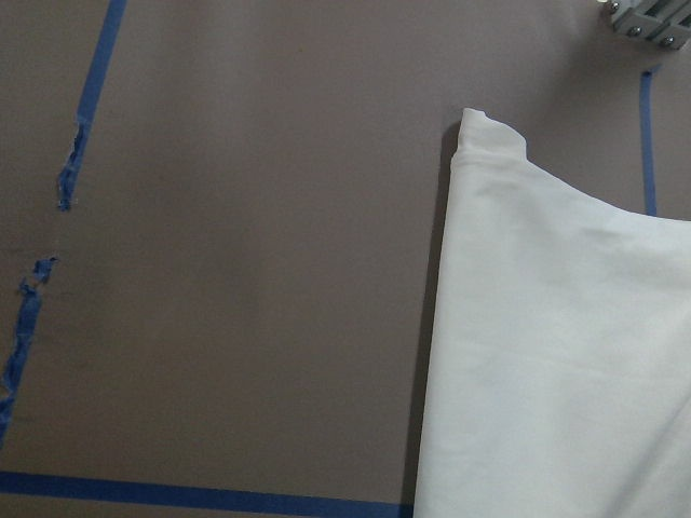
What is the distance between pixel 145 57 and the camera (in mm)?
318

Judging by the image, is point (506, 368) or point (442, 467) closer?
point (442, 467)

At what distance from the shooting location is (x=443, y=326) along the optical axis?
0.315 metres

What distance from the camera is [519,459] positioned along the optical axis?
305 mm

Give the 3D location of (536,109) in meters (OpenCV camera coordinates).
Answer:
(0.143, -0.115, 0.377)

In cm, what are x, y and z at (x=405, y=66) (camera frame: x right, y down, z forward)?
(4.3, -14.1, 36.1)

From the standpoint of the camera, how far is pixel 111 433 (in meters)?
0.261

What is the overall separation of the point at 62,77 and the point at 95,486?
23.5 cm

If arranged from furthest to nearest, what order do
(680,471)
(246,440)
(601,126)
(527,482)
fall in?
(601,126) → (680,471) → (527,482) → (246,440)

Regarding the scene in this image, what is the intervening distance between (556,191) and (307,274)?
0.193 m

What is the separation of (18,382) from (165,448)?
0.270 ft

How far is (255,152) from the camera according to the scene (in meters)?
0.318

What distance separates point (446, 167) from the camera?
0.348m

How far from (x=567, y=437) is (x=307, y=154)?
0.244 metres

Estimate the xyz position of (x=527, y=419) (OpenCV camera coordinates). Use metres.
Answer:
(0.113, 0.098, 0.313)

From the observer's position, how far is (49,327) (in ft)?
0.878

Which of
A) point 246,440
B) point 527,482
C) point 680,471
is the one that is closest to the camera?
point 246,440

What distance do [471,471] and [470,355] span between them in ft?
0.221

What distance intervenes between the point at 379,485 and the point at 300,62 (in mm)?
273

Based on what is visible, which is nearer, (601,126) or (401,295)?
(401,295)

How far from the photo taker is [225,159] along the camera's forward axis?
0.313 metres

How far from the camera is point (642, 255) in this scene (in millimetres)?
366
